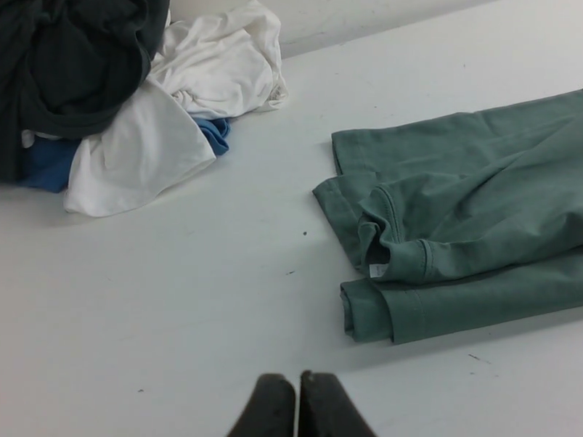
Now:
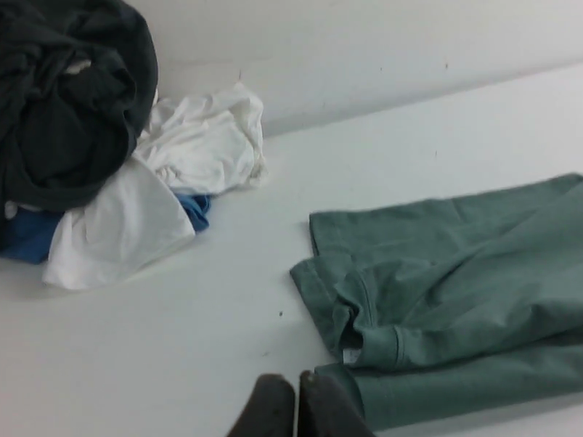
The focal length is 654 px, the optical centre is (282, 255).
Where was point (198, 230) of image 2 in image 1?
[218, 154]
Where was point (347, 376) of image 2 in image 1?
[374, 290]
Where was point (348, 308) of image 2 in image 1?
[374, 224]
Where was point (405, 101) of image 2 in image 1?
[430, 14]
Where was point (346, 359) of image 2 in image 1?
[373, 274]
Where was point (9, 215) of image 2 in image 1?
[27, 145]
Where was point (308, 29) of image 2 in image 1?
out of view
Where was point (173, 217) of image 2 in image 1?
[192, 141]
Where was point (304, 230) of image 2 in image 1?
[327, 150]
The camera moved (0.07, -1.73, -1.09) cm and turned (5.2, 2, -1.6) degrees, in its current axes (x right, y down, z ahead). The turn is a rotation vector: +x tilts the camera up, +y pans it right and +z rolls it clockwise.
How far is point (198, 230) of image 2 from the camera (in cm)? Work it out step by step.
Match in image 1: (218, 154)
Lens distortion: small
Without the rotation = (218, 154) rotated by (-5.2, -2, 1.6) degrees = (198, 212)
Parallax in y = 212 − 230 = -18 px
Pixels from centre = 212 − 255 = -43 px
Depth = (focal length × move down − pixels from centre × move ahead) ÷ parallax = (654 × (-1.73) − (-43) × (-1.09)) ÷ (-18) = (-1131.42 − 46.87) ÷ (-18) = -1178.29 ÷ (-18) = 65.5 cm
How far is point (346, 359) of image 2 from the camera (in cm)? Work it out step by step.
Match in image 1: (373, 274)
Lens distortion: small
Without the rotation = (373, 274) rotated by (-5.2, -2, 1.6) degrees = (349, 336)
Parallax in y = 336 − 359 = -23 px
Pixels from centre = 336 − 255 = 81 px
Depth = (focal length × move down − pixels from centre × move ahead) ÷ parallax = (654 × (-1.73) − 81 × (-1.09)) ÷ (-23) = (-1131.42 − (-88.29)) ÷ (-23) = -1043.13 ÷ (-23) = 45.4 cm
